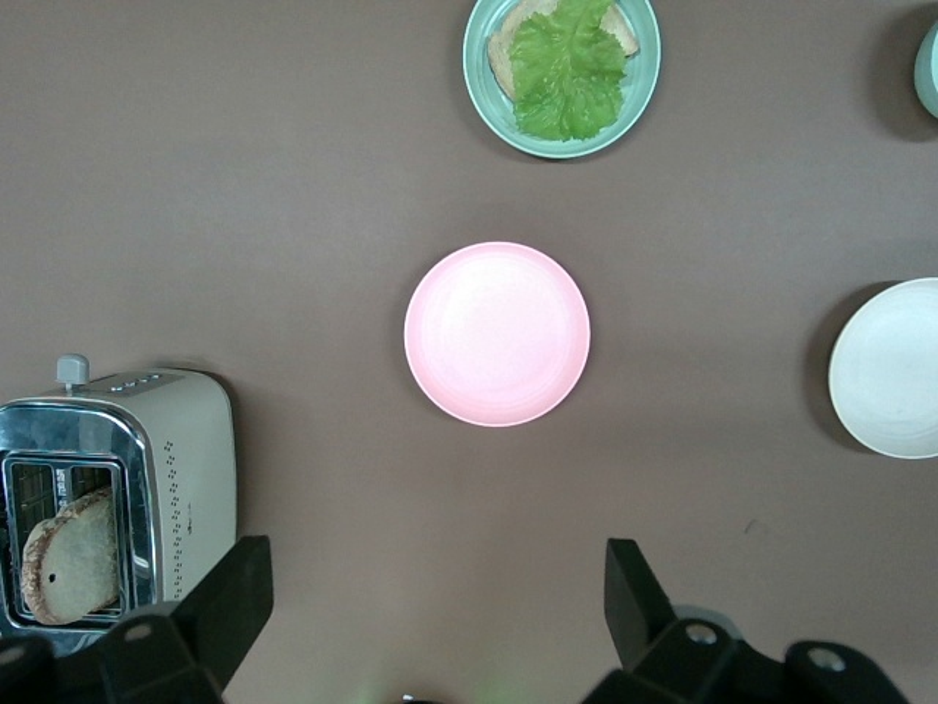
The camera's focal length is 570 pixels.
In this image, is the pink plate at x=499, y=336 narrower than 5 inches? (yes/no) No
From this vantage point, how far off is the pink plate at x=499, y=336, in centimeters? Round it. 63 centimeters
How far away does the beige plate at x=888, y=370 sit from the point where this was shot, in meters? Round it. 0.61 meters
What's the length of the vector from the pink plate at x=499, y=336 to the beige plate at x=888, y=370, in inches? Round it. 17 inches
